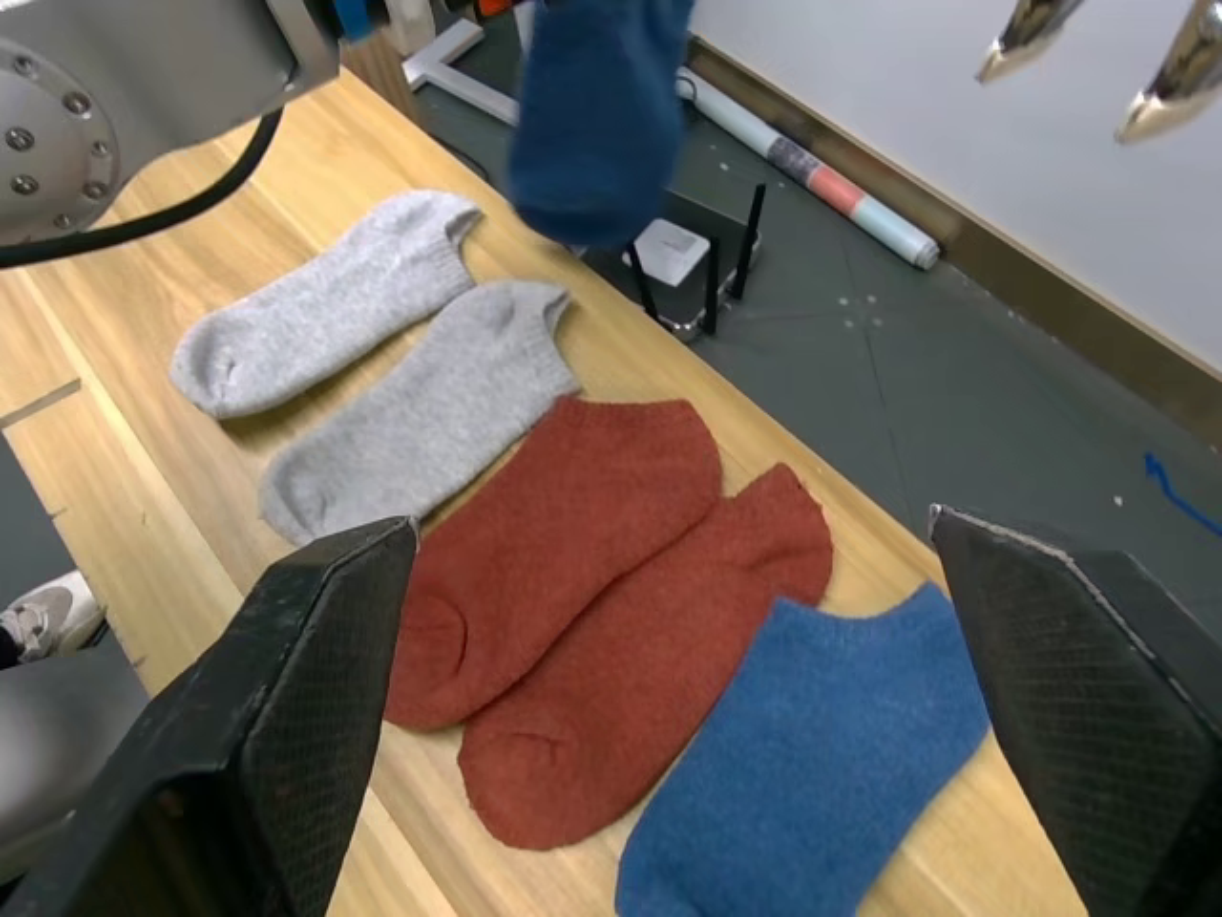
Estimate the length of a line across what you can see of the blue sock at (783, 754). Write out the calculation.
Physical span ≈ 8.0 cm
Edge pixels: (715, 711), (905, 832)
Apparent span = sqrt((905 - 715)^2 + (832 - 711)^2) = 225 px
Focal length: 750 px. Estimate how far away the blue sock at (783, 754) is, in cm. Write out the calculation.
Distance = focal length * physical span / apparent span = 750 * 8.0 / 225 = 26.7 cm
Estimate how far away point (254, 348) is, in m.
0.39
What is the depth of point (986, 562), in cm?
9.1
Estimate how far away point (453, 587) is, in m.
0.33
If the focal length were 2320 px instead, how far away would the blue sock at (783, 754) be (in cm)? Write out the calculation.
Distance = focal length * physical span / apparent span = 2320 * 8.0 / 225 = 82.5 cm
